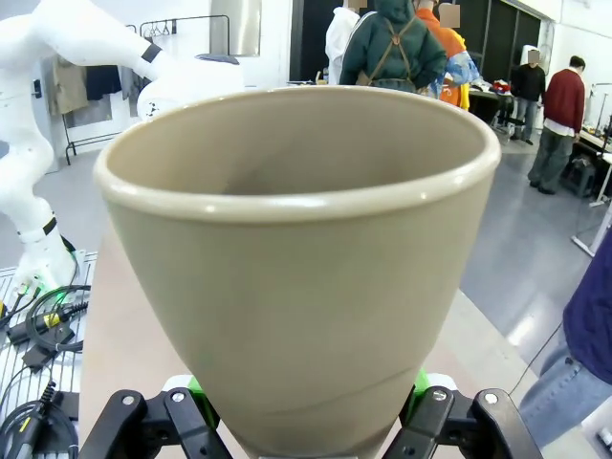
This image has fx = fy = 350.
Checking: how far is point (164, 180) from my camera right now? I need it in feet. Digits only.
0.3

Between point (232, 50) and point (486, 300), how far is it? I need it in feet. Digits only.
11.5

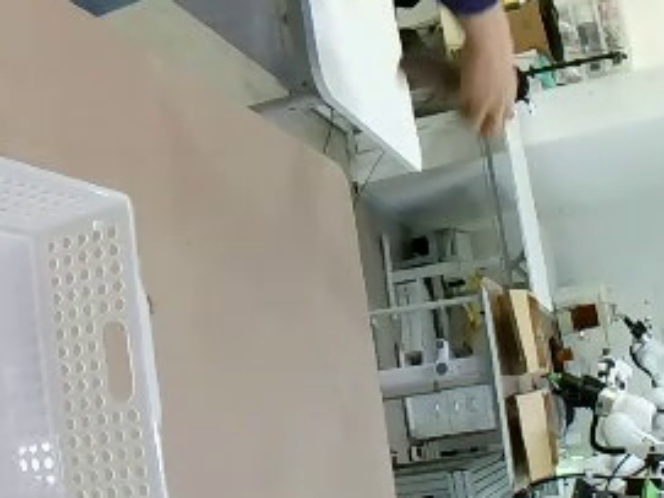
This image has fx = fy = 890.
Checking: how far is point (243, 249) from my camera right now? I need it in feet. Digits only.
2.9

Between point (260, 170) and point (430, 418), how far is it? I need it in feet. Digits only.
10.2

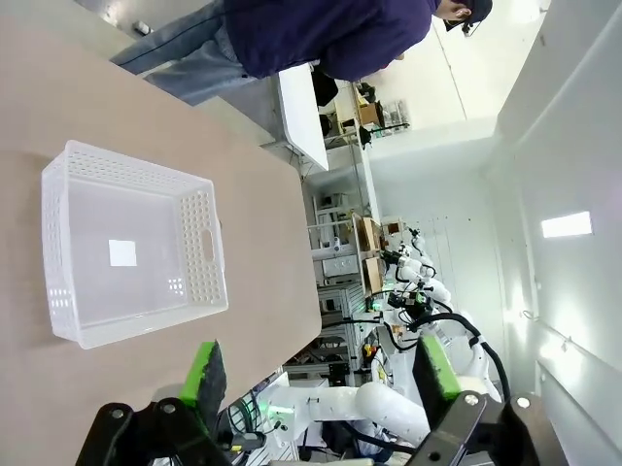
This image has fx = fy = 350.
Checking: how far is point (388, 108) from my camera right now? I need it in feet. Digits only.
14.2

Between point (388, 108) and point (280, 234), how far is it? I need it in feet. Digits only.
12.8

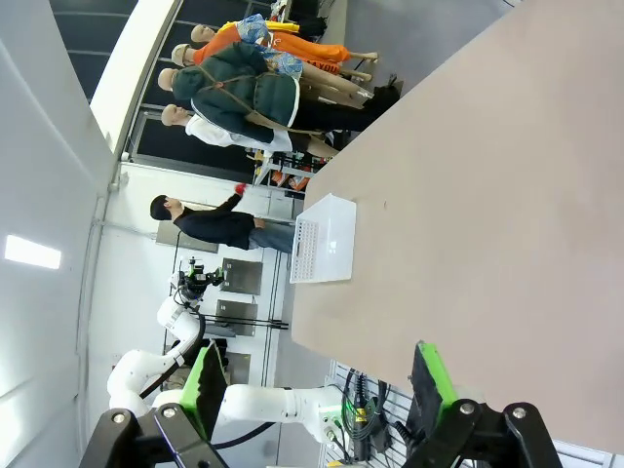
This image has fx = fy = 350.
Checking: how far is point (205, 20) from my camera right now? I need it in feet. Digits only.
14.4

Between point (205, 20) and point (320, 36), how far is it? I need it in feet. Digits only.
5.8

